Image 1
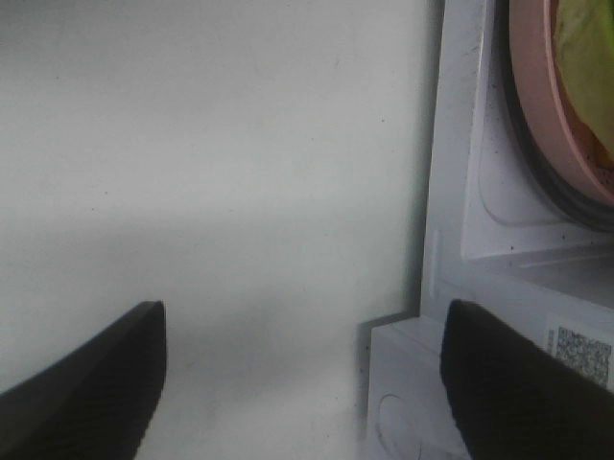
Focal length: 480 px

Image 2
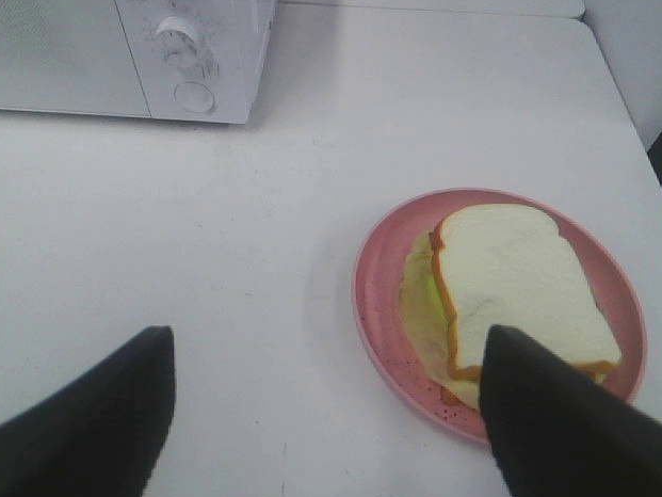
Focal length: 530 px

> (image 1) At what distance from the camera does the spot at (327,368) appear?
0.286 metres
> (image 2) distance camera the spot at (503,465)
0.113 metres
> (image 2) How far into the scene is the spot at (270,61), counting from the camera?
0.594 metres
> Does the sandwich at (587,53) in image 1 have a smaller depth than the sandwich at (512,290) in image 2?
yep
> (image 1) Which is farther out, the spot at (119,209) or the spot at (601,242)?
the spot at (601,242)
